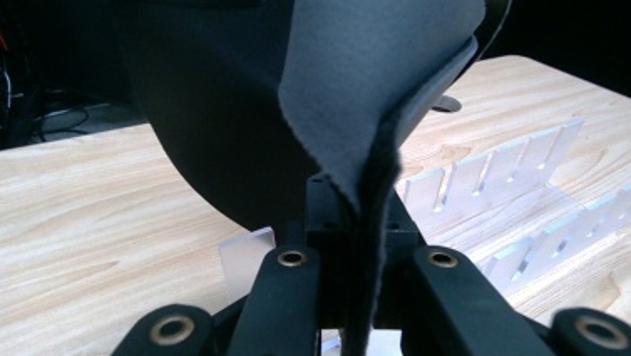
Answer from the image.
At which pixel can you see the sheet, and how far away, in cm? Answer "NOT_FOUND" if you can't see it.
(374, 74), 7.0cm
How far into the scene is pixel (184, 313), counting from the camera, in cm?
6.0cm
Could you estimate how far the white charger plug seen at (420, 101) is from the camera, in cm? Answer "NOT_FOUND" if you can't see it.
NOT_FOUND
Compute the depth of pixel (347, 121) in camera coordinates. Report lengths in cm.
7.2cm
